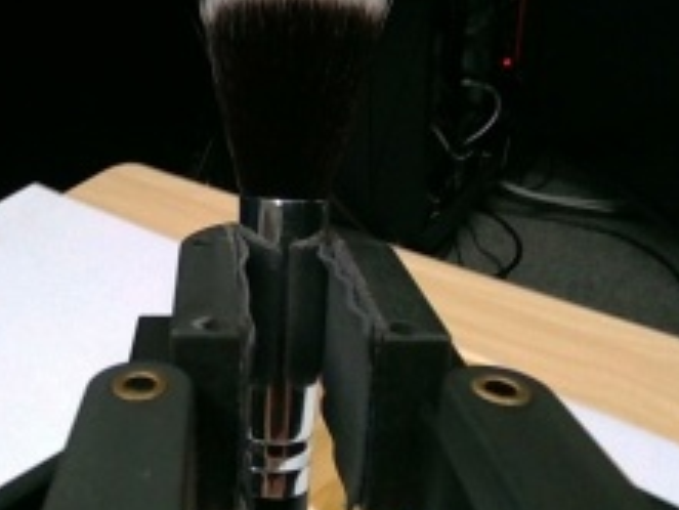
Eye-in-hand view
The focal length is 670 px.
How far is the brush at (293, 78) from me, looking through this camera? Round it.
8 cm.

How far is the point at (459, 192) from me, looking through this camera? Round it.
161 cm.

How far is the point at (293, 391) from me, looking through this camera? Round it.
9 cm.

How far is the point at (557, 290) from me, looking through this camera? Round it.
152 cm.

